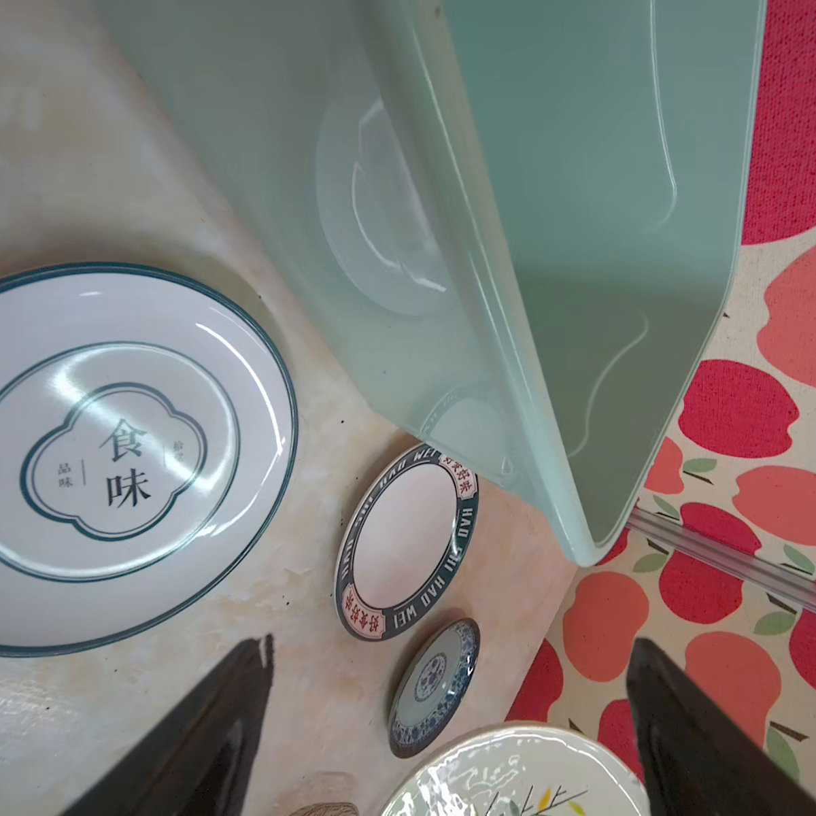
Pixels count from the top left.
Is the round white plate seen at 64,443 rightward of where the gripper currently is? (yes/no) no
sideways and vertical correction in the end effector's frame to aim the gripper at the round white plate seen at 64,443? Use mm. left: 178 millimeters, down: 24 millimeters
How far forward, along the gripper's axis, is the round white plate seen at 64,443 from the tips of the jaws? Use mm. 118 millimeters
